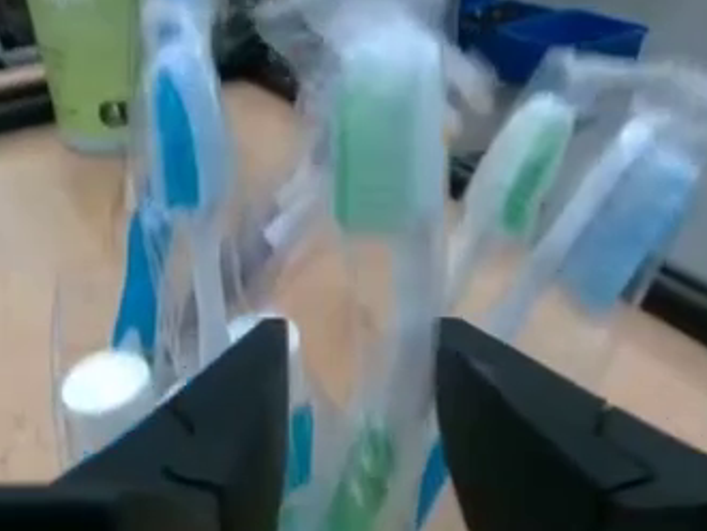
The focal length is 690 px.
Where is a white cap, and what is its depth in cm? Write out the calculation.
Location: (106, 403)
Opposite edges: (63, 419), (149, 371)
Size in the image = √((149 − 63)² + (419 − 371)²) = 98 px
Physical size ≈ 2.3 cm
Distance from the camera = focal length × physical size ÷ size in the image = 690 × 2.3 ÷ 98 = 16.2 cm
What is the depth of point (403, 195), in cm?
12.3
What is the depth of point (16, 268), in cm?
39.6
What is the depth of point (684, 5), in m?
3.686
